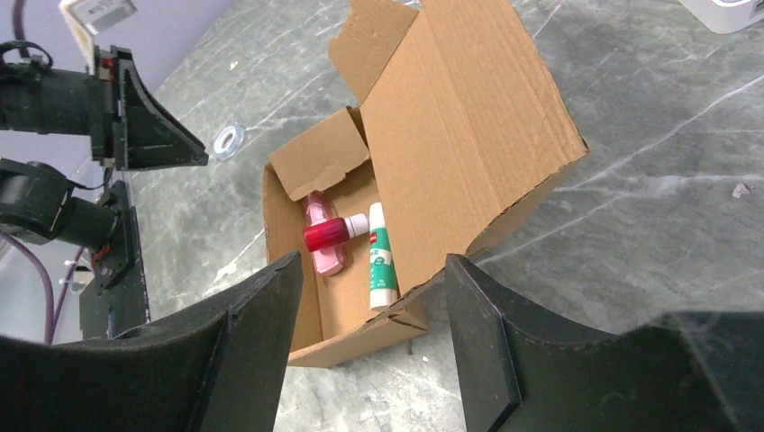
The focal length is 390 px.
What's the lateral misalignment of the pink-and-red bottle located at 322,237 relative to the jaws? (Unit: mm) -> 47 to the left
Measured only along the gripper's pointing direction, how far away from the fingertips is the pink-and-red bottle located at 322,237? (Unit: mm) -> 104
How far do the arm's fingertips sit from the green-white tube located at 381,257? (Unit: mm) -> 137
